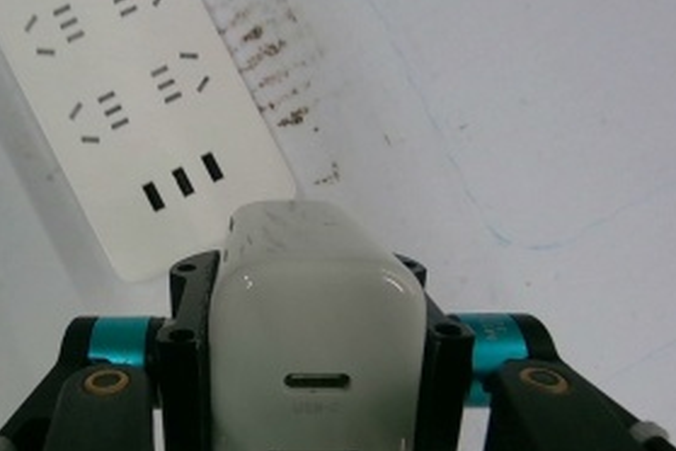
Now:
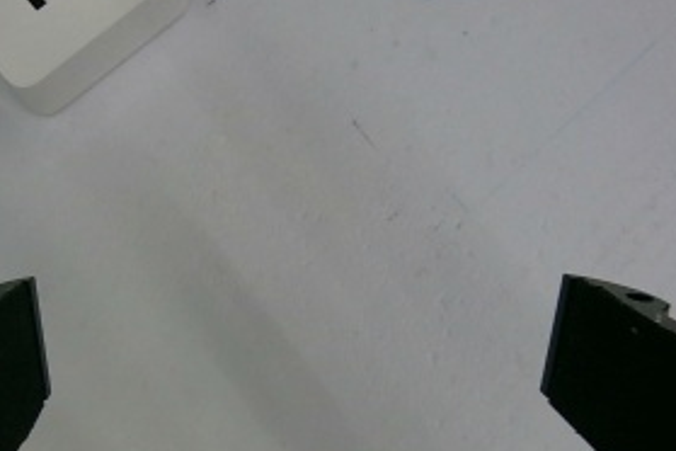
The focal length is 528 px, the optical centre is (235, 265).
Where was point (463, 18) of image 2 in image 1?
[531, 269]
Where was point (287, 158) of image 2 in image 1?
hidden
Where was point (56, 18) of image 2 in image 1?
[170, 224]
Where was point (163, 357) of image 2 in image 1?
out of view
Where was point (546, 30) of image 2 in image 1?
[602, 296]
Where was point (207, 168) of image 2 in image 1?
hidden
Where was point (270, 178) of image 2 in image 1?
hidden
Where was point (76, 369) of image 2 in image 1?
out of view
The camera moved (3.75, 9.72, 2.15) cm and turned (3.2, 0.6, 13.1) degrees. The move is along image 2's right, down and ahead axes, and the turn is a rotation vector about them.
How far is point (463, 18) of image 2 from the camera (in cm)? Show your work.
Match in image 1: (531, 269)
Lens distortion: small
Without the rotation = (531, 269) rotated by (-3.2, -0.6, -13.1) degrees = (520, 232)
Parallax in y = 232 - 18 = 214 px
Pixels from centre = 232 - 265 = -33 px
Depth = (focal length * move down - pixels from centre * move ahead) / parallax = (528 * 9.72 - (-33) * 2.15) / 214 = (5132.16 - (-70.95)) / 214 = 5203.11 / 214 = 24.3 cm
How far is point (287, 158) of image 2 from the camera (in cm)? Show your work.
Match in image 1: hidden, so can't triangulate
Depth ~ 23.0 cm
